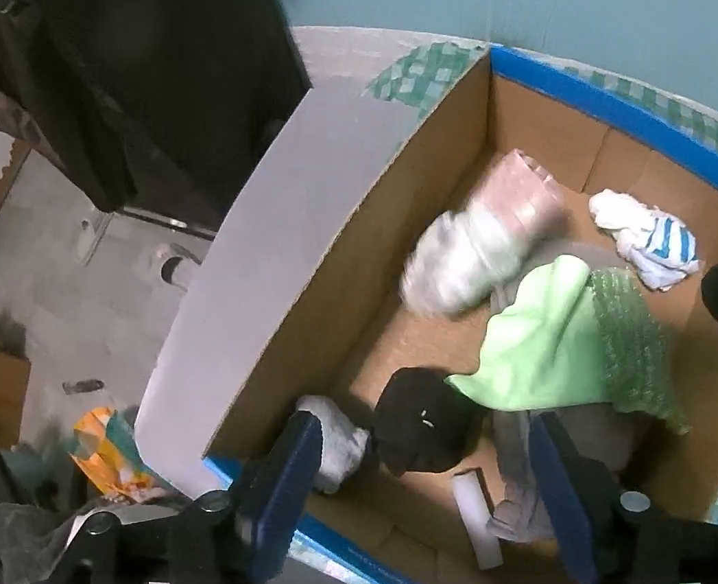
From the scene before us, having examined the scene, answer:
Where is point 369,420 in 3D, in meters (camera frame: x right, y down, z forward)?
(0.006, 0.088, 0.282)

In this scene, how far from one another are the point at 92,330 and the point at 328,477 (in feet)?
4.56

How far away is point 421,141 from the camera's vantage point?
23.3 cm

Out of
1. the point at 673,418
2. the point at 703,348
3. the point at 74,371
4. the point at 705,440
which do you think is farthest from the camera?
the point at 74,371

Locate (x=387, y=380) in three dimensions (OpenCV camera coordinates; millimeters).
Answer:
(19, 62, 289)

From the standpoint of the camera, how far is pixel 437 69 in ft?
2.62

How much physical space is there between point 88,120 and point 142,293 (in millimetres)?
743

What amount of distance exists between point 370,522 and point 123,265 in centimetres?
139.4

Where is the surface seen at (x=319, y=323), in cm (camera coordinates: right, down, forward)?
(-2.2, 1.7, 23.2)

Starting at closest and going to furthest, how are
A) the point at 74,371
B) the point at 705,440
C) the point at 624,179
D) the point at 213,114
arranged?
1. the point at 705,440
2. the point at 624,179
3. the point at 213,114
4. the point at 74,371

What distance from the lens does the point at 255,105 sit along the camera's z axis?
0.91 meters

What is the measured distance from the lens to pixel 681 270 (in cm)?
23.1

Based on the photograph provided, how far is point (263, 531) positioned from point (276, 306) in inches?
10.20

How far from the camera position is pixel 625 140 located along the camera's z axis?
23.0cm

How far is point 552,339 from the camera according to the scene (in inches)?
8.57

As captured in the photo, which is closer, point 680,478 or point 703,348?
point 680,478

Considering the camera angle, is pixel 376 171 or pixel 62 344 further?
pixel 62 344

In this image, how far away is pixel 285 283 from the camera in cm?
33.1

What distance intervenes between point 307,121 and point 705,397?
15.76 inches

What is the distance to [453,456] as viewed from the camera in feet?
0.75

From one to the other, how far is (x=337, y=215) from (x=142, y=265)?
1.19 meters

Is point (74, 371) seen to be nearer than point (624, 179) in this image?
No

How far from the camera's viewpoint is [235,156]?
35.92 inches
